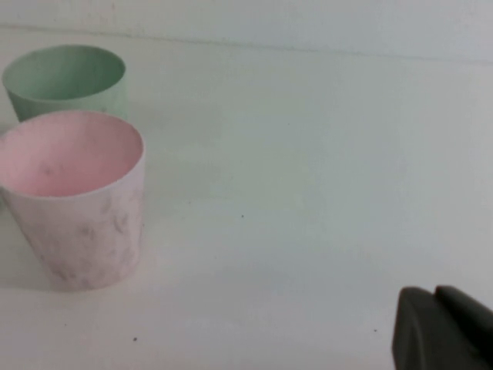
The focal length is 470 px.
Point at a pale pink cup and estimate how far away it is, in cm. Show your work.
Pixel: (72, 163)
Endpoints: (72, 111), (72, 289)
Size in the image = 289 - 111 = 178 px
True size ≈ 10.6 cm
Distance from the camera = focal length · true size / size in the image = 470 · 10.6 / 178 = 28.0 cm
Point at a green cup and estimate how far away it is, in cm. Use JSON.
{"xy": [64, 77], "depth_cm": 34.4}
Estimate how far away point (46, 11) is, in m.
0.551
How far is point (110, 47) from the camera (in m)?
0.540
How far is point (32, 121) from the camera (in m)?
0.264
